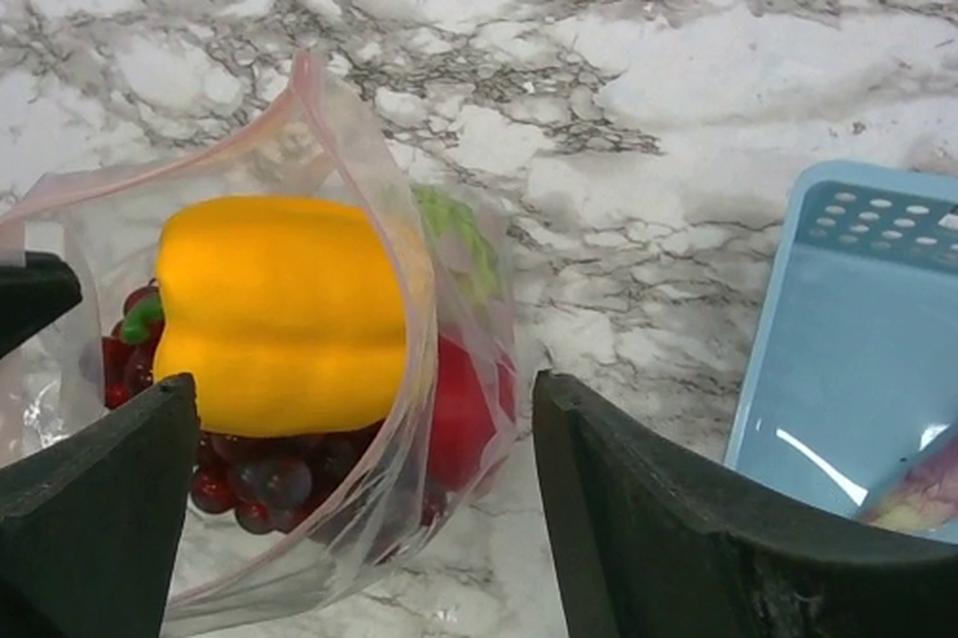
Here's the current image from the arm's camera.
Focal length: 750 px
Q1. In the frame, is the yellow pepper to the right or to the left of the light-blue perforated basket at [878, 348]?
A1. left

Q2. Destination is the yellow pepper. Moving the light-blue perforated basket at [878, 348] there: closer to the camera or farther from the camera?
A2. closer

